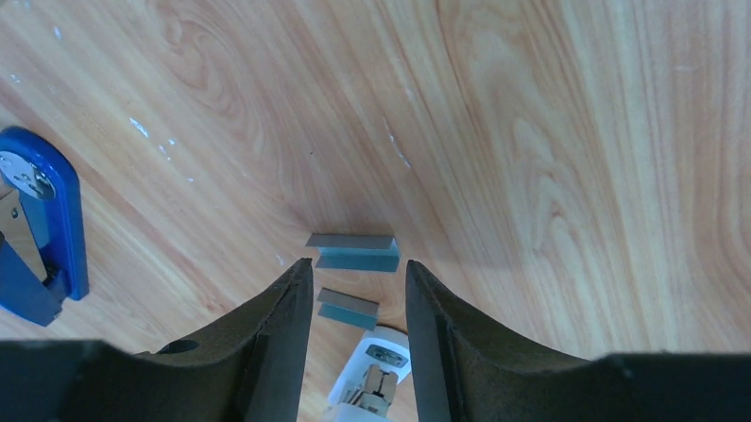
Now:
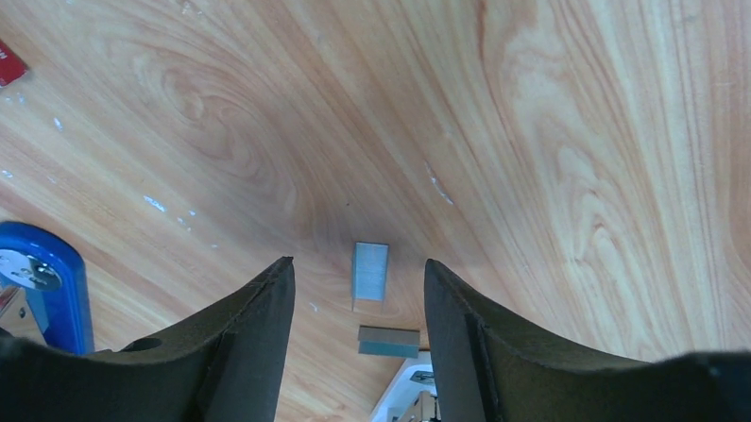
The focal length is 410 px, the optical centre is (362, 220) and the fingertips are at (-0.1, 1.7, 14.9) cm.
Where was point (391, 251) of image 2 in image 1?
[351, 211]
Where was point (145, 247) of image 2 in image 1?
[131, 172]
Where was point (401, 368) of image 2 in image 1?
[360, 341]
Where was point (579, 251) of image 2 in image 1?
[536, 240]
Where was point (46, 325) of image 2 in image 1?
[46, 240]
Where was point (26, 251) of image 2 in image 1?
[29, 158]
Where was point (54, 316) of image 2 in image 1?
[55, 234]
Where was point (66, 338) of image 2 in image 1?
[60, 255]
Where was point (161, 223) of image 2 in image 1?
[144, 148]
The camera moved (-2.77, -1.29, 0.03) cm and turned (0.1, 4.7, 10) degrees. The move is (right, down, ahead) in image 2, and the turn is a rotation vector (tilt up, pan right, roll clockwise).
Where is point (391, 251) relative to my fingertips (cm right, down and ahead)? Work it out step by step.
Same point in image 1: (351, 211)
Lens distortion: small
Without the rotation = (351, 211) rotated by (-0.1, -4.7, -10) degrees = (316, 217)
Disparity in x = 316 - 391 = -75 px
Pixels from centre = 316 - 362 = -46 px
Depth = (focal length · move right - pixels from centre · move ahead) / disparity = (410 · (-2.77) - (-46) · 0.03) / (-75) = (-1135.7 - (-1.38)) / (-75) = -1134.32 / (-75) = 15.1 cm
Right of the camera = (x - centre x) · depth / focal length = (391 - 362) · 15.1 / 410 = 1.1 cm
Down from the camera = (y - centre y) · depth / focal length = (251 - 220) · 15.1 / 410 = 1.1 cm
Offset = (right, down, depth) - fingertips = (1.1, 1.1, 15.1) - (-0.1, 1.7, 14.9) = (1.2, -0.6, 0.2) cm
Between the fingers? maybe
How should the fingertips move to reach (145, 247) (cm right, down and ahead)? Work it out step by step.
Same point in image 1: (131, 172)
Lens distortion: small
Without the rotation = (131, 172) rotated by (-0.1, -4.7, -10) degrees = (79, 216)
Disparity in x = 79 - 145 = -66 px
Pixels from centre = 79 - 362 = -283 px
Depth = (focal length · move right - pixels from centre · move ahead) / disparity = (410 · (-2.77) - (-283) · 0.03) / (-66) = (-1135.7 - (-8.49)) / (-66) = -1127.21 / (-66) = 17.1 cm
Right of the camera = (x - centre x) · depth / focal length = (145 - 362) · 17.1 / 410 = -9.1 cm
Down from the camera = (y - centre y) · depth / focal length = (247 - 220) · 17.1 / 410 = 1.1 cm
Offset = (right, down, depth) - fingertips = (-9.1, 1.1, 17.1) - (-0.1, 1.7, 14.9) = (-9.0, -0.6, 2.2) cm
Between the fingers? no
